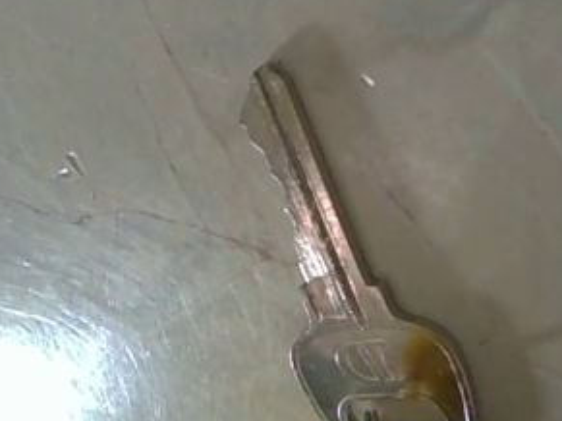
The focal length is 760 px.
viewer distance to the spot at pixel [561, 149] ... 3 inches
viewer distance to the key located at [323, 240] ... 4 inches
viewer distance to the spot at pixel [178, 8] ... 4 inches
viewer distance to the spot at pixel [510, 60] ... 3 inches
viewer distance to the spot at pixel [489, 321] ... 3 inches
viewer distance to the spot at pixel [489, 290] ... 3 inches
